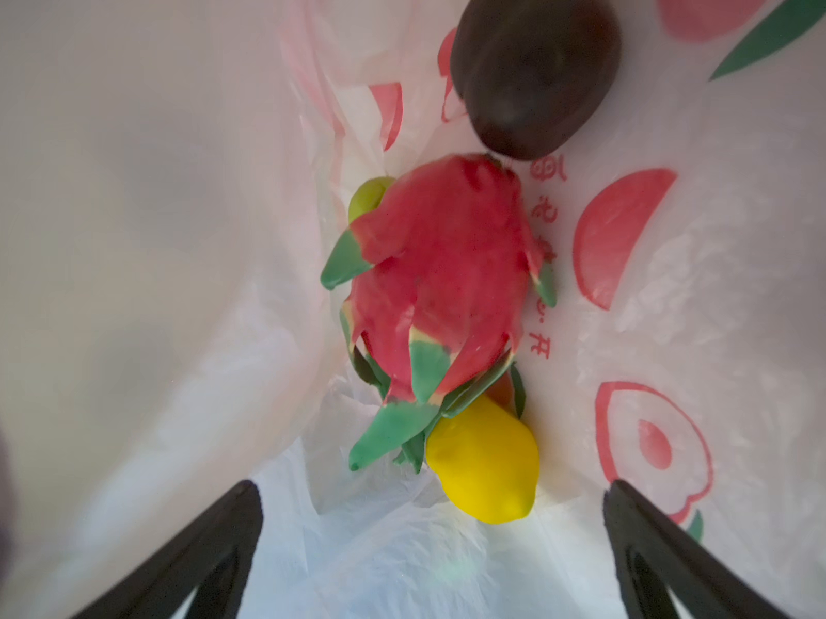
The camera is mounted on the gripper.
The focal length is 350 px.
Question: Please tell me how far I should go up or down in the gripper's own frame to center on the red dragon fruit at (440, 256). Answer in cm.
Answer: 4 cm up.

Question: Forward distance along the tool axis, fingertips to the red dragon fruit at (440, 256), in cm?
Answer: 8 cm.

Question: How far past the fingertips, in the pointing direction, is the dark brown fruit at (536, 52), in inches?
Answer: 3 in.

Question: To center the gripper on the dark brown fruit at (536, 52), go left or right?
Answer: Right.

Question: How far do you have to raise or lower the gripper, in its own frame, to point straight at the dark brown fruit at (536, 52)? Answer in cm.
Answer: 11 cm up.

